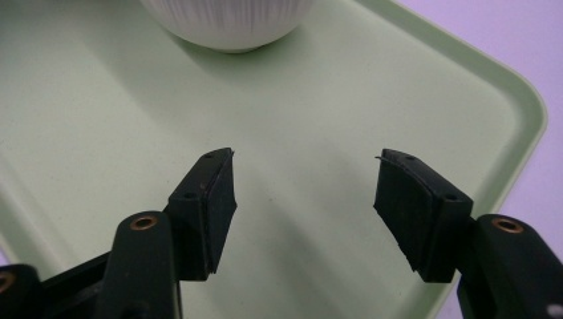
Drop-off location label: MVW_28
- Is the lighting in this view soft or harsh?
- Soft, with faint shadows.
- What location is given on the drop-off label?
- MVW_28
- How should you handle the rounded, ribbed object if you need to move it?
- Grip it gently and keep it upright.
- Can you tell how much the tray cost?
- No, the photo can't show its price.
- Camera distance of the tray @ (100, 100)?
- ~0.173 m
